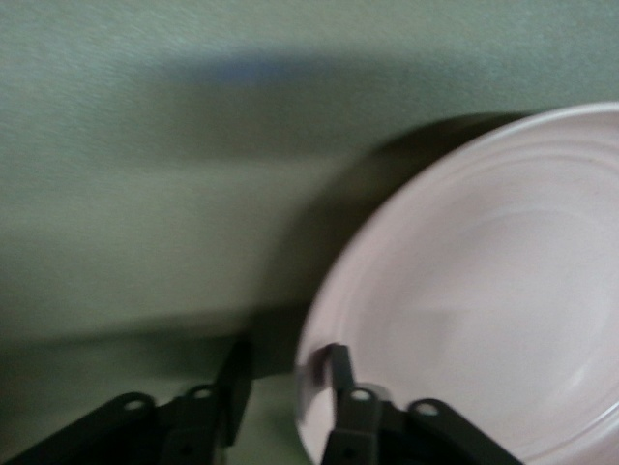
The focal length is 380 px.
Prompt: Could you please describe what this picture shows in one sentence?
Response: A black two-fingered gripper is at the edge of a pale pink plate on a greenish surface with soft shadows.

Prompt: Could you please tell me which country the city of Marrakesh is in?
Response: Morocco

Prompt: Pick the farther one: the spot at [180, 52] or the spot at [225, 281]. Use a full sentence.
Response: As for the spot at [180, 52] and the spot at [225, 281], the farther away is the spot at [225, 281].

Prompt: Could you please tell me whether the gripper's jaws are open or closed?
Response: Open

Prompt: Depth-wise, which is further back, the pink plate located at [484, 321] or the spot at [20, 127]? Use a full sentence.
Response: For the pink plate located at [484, 321] versus the spot at [20, 127], the deeper object is the pink plate located at [484, 321].

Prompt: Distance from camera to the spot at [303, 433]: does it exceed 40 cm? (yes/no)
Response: No

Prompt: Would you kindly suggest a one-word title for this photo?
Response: Dishware

